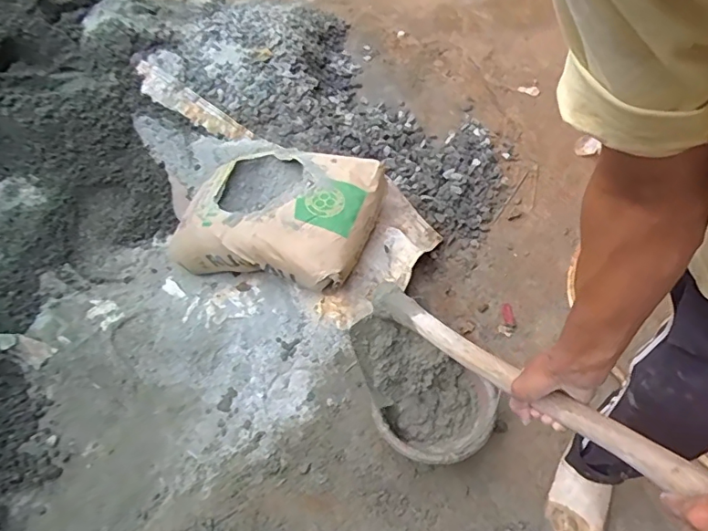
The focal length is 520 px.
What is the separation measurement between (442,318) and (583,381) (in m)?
0.816

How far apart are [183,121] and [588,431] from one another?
5.002 ft

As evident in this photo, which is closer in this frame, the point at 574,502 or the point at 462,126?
the point at 574,502

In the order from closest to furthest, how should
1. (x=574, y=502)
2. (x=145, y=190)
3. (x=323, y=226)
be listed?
(x=574, y=502) < (x=323, y=226) < (x=145, y=190)

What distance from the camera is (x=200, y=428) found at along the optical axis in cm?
127.8

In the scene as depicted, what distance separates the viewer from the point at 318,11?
2.186 meters

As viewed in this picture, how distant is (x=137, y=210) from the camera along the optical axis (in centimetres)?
157.9

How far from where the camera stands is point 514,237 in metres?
1.490

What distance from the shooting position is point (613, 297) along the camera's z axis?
17.32 inches

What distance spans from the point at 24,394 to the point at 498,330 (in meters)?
1.205

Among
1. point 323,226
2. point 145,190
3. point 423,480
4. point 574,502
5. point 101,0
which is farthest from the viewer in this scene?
point 101,0

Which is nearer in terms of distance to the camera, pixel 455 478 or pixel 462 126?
pixel 455 478

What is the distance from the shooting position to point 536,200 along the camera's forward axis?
1.539 m

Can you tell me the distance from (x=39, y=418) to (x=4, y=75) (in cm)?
98.2

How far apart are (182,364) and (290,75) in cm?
102.6

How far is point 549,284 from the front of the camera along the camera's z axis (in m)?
1.379

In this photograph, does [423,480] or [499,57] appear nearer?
[423,480]

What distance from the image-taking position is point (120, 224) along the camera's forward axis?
156.2 centimetres

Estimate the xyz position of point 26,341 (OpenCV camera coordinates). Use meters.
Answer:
(-0.836, 0.195, 1.396)

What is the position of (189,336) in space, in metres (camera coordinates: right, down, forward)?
(-0.421, 0.182, 1.369)

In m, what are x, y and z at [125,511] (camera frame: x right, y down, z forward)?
(-0.511, 0.553, 1.206)

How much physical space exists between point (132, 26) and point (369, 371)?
4.661 feet

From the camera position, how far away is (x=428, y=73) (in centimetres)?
197.5
